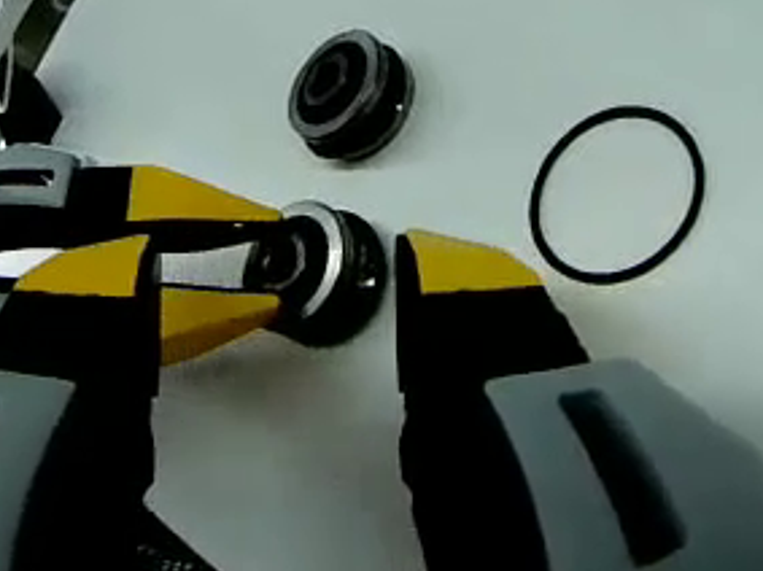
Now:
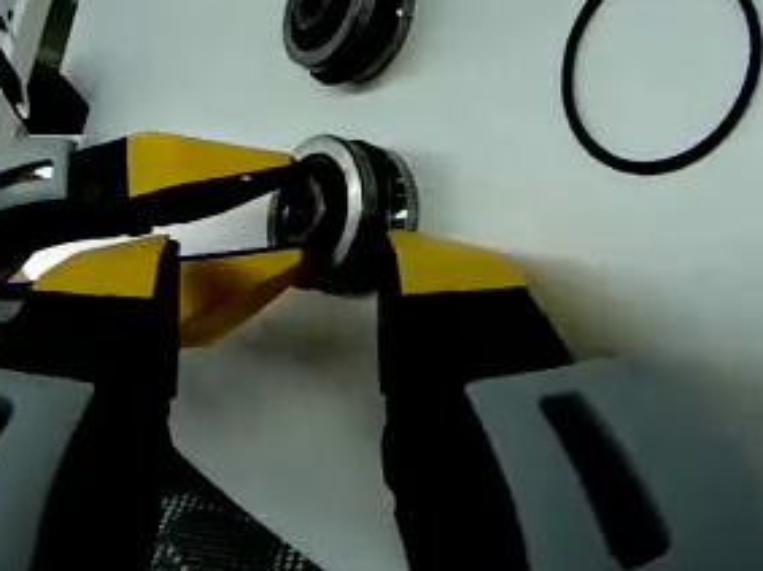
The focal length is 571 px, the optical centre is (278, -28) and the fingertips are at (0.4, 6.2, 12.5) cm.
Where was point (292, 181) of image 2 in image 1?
[275, 236]
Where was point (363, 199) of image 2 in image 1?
[342, 263]
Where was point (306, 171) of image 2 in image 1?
[291, 228]
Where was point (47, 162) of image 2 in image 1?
[48, 172]
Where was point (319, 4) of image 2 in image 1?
[329, 86]
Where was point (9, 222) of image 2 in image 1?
out of view
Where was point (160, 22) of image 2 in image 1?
[156, 58]
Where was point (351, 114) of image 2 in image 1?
[337, 186]
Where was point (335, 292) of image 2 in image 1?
[299, 340]
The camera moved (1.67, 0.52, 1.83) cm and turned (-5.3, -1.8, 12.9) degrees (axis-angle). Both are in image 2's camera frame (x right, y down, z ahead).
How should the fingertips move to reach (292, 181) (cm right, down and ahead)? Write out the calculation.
Match in image 1: (275, 236)
Lens distortion: too large to triangulate
Depth ≈ 14.4 cm
Right of the camera ≈ 0.4 cm
Down from the camera ≈ 5.6 cm
Offset = (right, down, depth) - fingertips = (0.4, 5.6, 14.4) - (0.4, 6.2, 12.5) = (0.0, -0.6, 1.9) cm
Between the fingers? no
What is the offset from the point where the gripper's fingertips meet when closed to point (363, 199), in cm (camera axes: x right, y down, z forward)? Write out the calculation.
Match in image 1: (342, 263)
Lens distortion: too large to triangulate
Depth ≈ 12.4 cm
Right of the camera ≈ 2.0 cm
Down from the camera ≈ 5.3 cm
Offset = (right, down, depth) - fingertips = (2.0, 5.3, 12.4) - (0.4, 6.2, 12.5) = (1.6, -0.9, -0.1) cm
Between the fingers? yes
